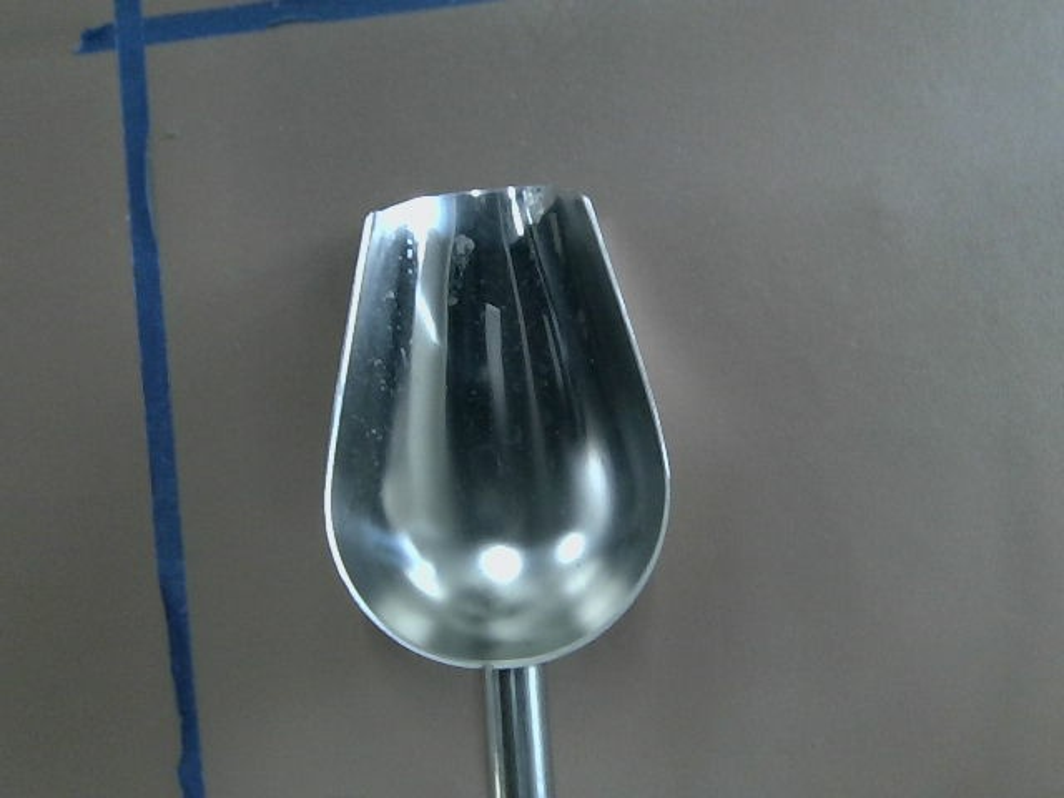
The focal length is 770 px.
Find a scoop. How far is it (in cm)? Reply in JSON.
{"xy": [496, 477], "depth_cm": 24.8}
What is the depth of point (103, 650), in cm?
26.7
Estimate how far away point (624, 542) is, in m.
0.25
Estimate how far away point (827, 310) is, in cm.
25.4
